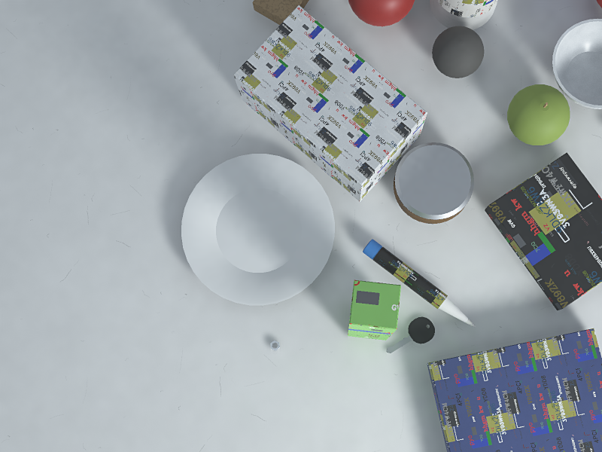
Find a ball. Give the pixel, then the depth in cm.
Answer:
[457,52], 97.6 cm

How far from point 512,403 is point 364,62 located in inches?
15.13

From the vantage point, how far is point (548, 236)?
963mm

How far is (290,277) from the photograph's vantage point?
985 mm

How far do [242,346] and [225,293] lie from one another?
6.1 centimetres

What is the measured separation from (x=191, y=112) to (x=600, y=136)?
460 millimetres

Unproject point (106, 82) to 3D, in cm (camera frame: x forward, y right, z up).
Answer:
(104.5, -22.4, 16.5)

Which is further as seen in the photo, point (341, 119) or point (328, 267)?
point (328, 267)

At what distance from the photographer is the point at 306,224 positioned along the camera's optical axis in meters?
0.999

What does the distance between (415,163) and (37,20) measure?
0.473 meters

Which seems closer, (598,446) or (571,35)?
(598,446)

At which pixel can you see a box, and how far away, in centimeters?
(554, 230), 96.4 centimeters

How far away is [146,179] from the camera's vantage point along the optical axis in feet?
3.355

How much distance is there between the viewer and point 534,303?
980 millimetres

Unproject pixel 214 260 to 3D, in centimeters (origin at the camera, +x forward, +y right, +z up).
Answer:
(99.4, -9.5, -3.7)

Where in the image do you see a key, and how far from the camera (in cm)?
(416, 333), 97.7 cm

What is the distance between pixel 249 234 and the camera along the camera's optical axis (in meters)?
1.003

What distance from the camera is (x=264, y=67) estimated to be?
94.9 cm

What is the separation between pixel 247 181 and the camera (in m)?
1.009
